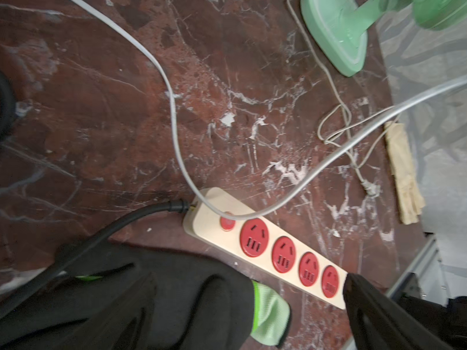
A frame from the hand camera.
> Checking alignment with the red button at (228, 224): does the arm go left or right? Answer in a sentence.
With the gripper as reference, the red button at (228, 224) sits to the left.
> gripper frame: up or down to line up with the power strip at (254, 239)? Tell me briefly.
It's down in the gripper's frame.
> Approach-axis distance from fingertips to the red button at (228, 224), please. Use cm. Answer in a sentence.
Measured along the approach axis, the fingertips are short of the red button at (228, 224) by 8.5 cm.
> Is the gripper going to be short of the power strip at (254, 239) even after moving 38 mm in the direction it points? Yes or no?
Yes.
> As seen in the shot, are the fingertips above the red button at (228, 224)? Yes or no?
No.
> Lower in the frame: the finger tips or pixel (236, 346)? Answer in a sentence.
In the frame, pixel (236, 346) appears lower than the finger tips.
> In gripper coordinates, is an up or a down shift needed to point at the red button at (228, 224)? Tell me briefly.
It's down in the gripper's frame.
